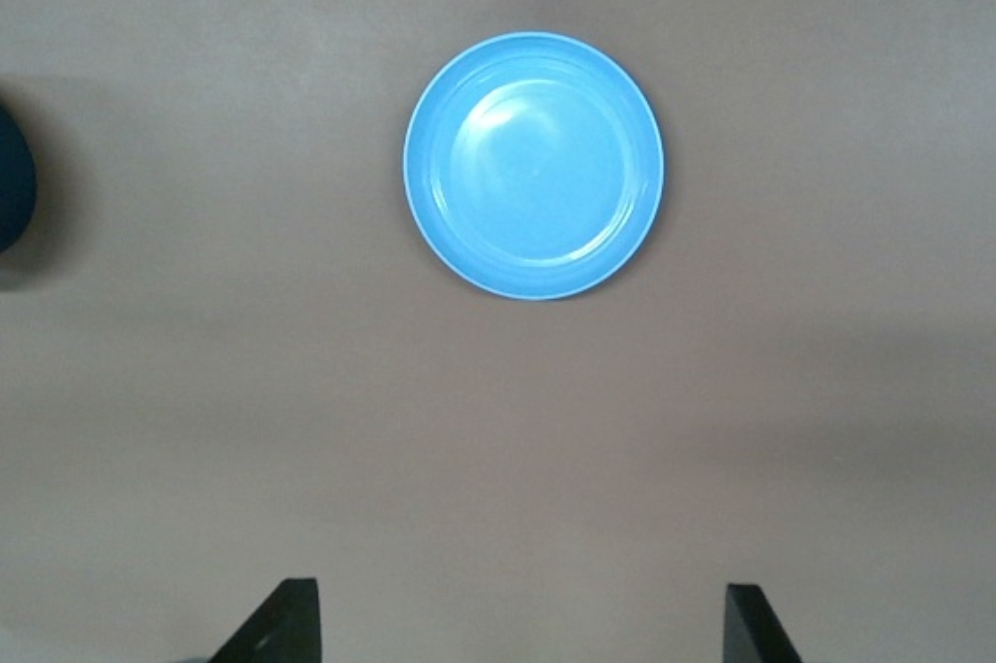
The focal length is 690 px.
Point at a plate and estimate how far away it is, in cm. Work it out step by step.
Pixel: (530, 151)
Opposite edges: (533, 32), (533, 299)
Size in pixels = 299 - 32 = 267 px
Actual size ≈ 19.8 cm
Depth = focal length · actual size / size in pixels = 690 · 19.8 / 267 = 51.2 cm
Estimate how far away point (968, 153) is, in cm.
52.5
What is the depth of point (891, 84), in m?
0.515
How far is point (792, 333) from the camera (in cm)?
56.8
